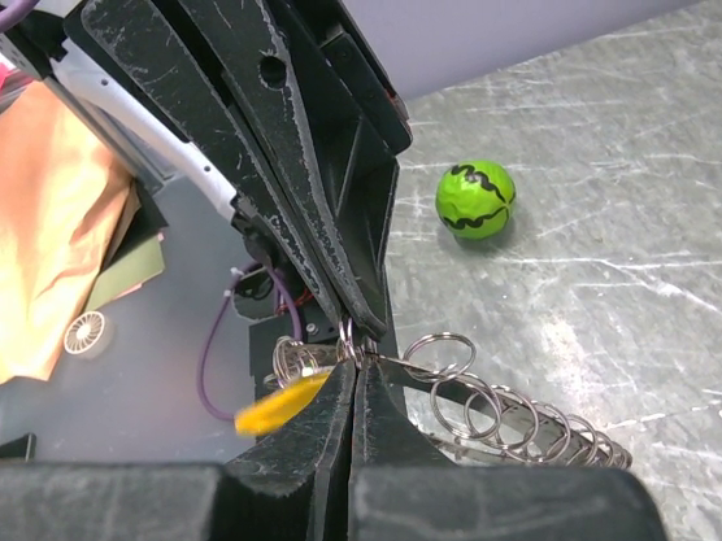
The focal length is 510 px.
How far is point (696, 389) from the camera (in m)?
0.42
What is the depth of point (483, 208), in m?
0.50
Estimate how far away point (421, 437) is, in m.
0.09
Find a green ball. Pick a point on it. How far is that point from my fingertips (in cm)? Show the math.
Where the fingertips would meet: pixel (357, 372), depth ≈ 14.9 cm
Green ball: pixel (477, 191), depth ≈ 50.1 cm
Ahead = object depth - fingertip depth = 50.1 - 14.9 = 35.2 cm
Right of the fingertips ≈ 10.5 cm
Down from the fingertips ≈ -13.4 cm
Distance = √(ahead² + right² + down²) = √(35.2² + 10.5² + (-13.4)²) = 39.1 cm
